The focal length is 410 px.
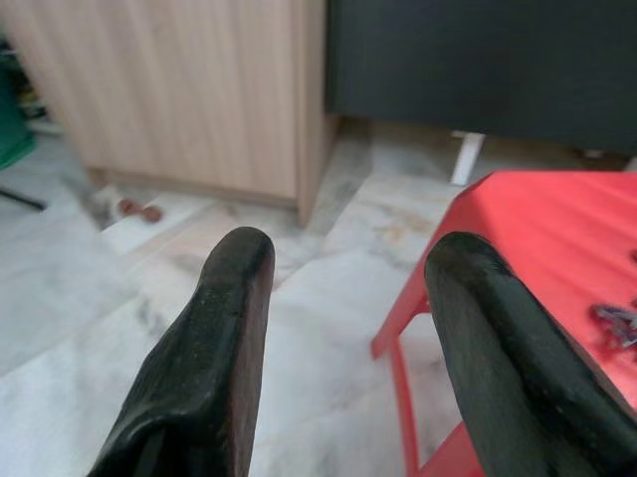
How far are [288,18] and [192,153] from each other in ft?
1.244

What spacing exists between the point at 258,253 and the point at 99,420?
74.3 centimetres

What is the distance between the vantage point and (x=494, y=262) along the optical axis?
82 mm

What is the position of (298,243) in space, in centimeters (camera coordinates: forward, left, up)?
(94.3, 6.1, -1.1)

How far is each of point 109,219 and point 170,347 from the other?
1044 millimetres

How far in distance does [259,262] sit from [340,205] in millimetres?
954

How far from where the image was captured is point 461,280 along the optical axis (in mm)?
82

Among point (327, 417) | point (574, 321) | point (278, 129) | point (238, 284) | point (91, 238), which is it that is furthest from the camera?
point (91, 238)

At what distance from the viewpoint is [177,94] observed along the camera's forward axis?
0.782m

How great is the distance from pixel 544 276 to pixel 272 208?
0.768 meters

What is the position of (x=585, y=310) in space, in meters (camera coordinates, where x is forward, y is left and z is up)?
(0.308, -0.202, -0.055)

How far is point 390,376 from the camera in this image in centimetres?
73.2

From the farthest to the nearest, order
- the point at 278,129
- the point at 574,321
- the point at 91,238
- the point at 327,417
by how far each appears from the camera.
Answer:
the point at 91,238, the point at 278,129, the point at 327,417, the point at 574,321

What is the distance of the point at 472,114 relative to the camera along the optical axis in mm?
875

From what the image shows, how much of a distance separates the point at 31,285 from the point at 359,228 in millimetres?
735

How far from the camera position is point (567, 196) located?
41.2cm

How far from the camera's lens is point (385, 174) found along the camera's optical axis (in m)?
1.140

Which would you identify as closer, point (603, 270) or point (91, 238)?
point (603, 270)

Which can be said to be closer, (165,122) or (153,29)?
(153,29)

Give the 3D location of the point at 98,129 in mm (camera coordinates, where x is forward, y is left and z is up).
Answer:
(887, 507, 246)

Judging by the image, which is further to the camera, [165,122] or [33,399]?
[165,122]

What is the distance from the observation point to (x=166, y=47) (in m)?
0.711

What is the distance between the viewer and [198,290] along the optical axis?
0.241 feet
